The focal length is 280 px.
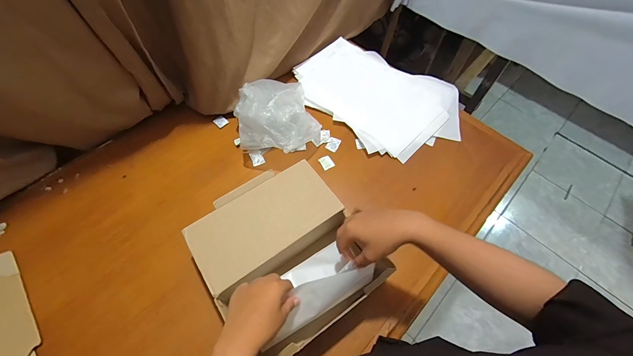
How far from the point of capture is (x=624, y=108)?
754 mm

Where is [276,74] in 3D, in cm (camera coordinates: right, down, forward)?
(-11.2, -29.4, 78.6)

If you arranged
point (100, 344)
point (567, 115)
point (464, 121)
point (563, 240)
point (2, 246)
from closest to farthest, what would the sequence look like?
point (100, 344)
point (2, 246)
point (464, 121)
point (563, 240)
point (567, 115)

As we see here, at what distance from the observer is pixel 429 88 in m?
0.783

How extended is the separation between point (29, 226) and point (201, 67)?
0.486 metres

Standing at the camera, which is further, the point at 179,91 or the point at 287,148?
the point at 179,91

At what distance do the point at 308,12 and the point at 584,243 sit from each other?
1628 mm

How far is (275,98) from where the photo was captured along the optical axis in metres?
0.602

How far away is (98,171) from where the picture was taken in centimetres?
64.6

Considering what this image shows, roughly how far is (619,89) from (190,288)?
114.1 cm

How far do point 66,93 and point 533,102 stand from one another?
218.7cm

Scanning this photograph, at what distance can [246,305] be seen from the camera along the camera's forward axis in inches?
14.21

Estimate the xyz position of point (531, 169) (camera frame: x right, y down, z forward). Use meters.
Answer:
(1.196, -0.044, 1.538)

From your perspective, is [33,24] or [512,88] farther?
[512,88]

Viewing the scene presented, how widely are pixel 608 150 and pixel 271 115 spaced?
1.991 metres

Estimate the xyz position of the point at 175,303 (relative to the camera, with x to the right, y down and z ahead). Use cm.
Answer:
(-26.9, 24.0, 53.0)

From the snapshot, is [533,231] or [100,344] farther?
[533,231]

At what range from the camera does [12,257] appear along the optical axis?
0.538m

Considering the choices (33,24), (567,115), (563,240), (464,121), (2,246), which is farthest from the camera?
(567,115)

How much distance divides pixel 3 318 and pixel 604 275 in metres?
2.017

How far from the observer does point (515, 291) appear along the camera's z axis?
0.325 metres

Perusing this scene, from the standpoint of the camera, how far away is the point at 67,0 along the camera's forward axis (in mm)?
428

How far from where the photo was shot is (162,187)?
639 millimetres
